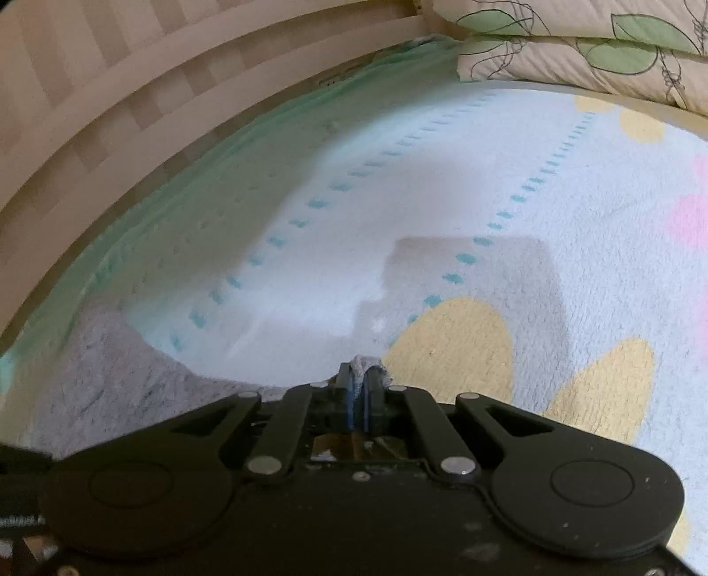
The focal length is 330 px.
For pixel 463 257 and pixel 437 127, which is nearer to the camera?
pixel 463 257

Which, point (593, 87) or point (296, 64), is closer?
point (593, 87)

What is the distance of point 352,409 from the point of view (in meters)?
0.097

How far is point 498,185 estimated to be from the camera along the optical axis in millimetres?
239

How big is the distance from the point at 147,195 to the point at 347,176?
0.416 metres

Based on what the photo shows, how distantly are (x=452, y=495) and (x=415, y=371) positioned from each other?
114mm

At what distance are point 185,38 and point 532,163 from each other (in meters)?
0.593

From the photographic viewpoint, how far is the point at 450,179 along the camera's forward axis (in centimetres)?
26.3

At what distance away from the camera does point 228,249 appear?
0.308 meters

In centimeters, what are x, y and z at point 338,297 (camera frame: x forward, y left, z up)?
(21.4, 1.6, -0.3)

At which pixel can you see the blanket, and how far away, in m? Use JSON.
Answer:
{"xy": [442, 200], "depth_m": 0.248}

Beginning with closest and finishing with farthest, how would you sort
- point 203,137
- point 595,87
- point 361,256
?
point 361,256
point 595,87
point 203,137

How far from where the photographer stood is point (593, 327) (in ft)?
0.453

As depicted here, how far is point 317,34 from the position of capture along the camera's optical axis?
56.5cm

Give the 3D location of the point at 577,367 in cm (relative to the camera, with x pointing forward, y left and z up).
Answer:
(12.9, -10.2, -3.6)

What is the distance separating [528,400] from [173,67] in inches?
26.03

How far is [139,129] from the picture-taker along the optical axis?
0.433m

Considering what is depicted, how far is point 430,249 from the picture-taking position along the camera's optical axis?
216 millimetres
